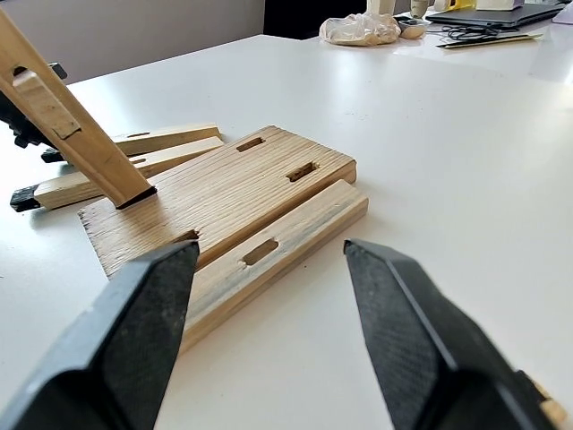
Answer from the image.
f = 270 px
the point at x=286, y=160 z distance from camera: 250 mm
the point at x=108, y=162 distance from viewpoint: 215 mm
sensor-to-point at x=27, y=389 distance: 45 mm
